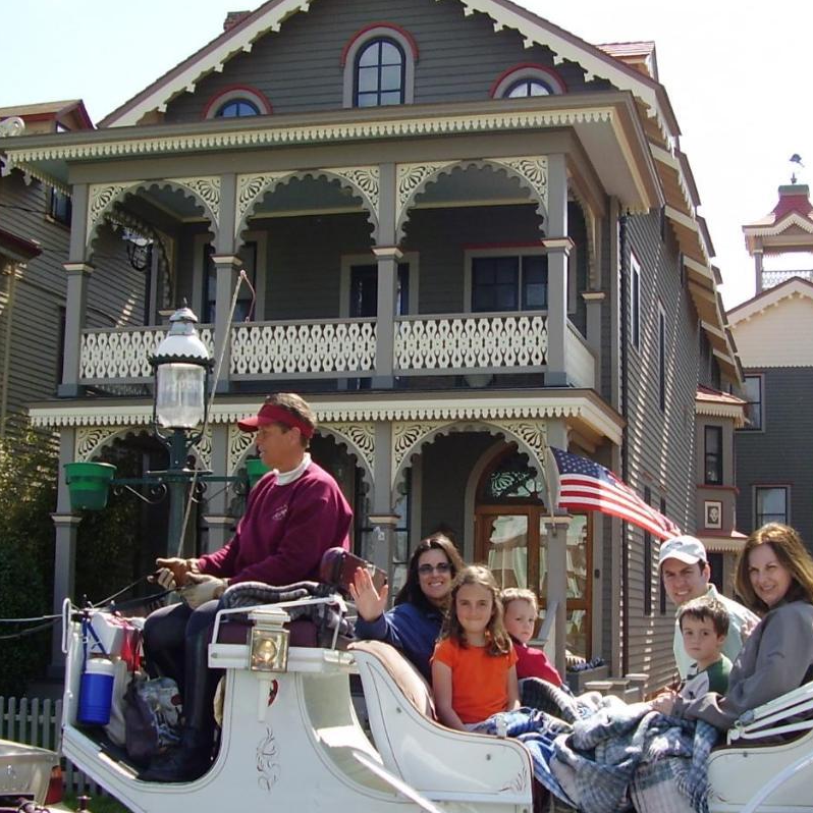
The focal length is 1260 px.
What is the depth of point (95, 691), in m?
5.08
